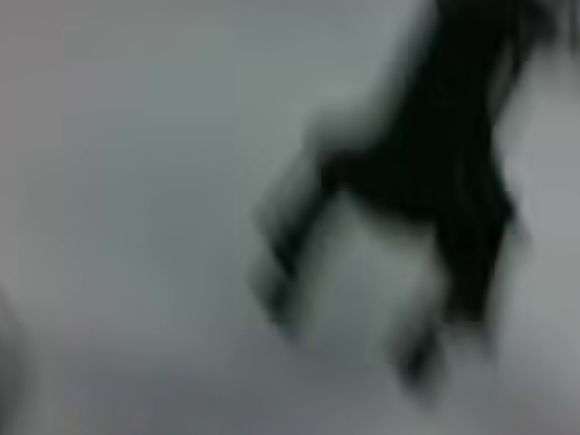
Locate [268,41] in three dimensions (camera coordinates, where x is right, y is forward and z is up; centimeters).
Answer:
(-1.4, 54.6, 11.7)

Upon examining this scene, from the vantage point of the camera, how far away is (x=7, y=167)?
465mm

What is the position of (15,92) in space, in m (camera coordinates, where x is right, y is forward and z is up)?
(-0.170, 0.502, 0.077)

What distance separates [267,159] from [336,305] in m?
0.103

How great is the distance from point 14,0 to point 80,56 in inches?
3.06

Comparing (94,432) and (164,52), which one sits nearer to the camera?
(94,432)

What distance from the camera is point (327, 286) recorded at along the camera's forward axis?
437mm

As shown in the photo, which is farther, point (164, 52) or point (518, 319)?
point (164, 52)

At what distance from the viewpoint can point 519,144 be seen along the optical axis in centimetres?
50.7

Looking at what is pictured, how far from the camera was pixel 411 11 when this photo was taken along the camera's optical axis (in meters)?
0.580

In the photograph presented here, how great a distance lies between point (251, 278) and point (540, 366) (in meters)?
0.149

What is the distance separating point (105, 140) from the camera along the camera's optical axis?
482 mm

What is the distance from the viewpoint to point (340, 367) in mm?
409

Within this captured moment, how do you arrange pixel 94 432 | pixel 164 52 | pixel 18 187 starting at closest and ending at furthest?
1. pixel 94 432
2. pixel 18 187
3. pixel 164 52

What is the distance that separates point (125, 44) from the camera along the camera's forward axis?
0.534 m

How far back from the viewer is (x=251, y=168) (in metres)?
0.478

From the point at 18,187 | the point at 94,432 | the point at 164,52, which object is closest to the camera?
the point at 94,432

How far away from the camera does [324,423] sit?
15.37 inches

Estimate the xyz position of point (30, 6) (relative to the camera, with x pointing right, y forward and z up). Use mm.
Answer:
(-177, 554, 144)

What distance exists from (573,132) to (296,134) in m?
0.167

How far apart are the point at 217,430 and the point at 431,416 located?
0.332 ft

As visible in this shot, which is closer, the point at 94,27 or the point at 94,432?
the point at 94,432

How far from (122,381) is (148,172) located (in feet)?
0.427
